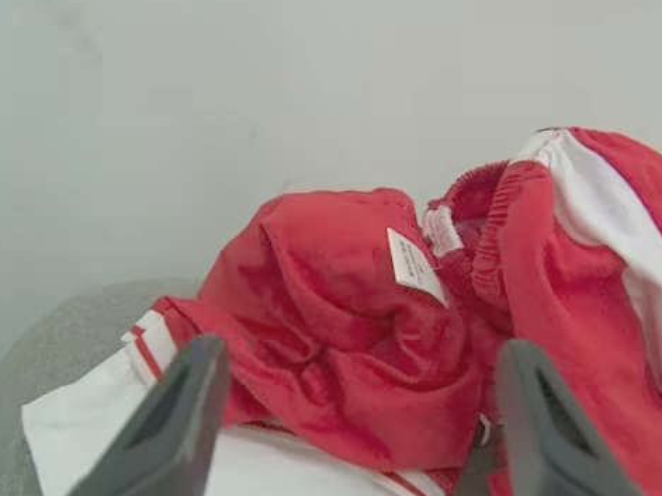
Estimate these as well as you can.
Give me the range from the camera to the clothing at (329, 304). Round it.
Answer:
Maybe 10 inches.
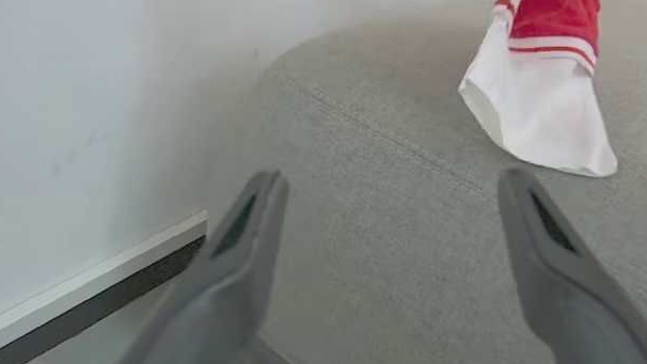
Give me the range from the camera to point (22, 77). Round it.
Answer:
Maybe 16 inches.
